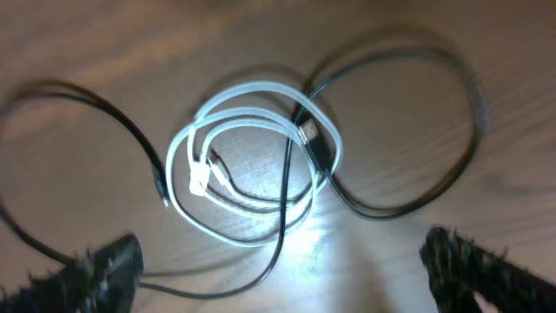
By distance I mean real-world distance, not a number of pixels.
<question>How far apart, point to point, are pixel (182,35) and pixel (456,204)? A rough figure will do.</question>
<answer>About 25 cm apart.</answer>
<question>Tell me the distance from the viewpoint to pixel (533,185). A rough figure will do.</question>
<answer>That's 23 cm.</answer>
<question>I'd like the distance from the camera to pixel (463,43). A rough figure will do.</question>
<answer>Its depth is about 19 cm.</answer>
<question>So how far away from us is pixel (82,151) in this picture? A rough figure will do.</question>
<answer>22 cm, roughly.</answer>
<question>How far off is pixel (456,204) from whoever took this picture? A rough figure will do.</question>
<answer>Around 23 cm.</answer>
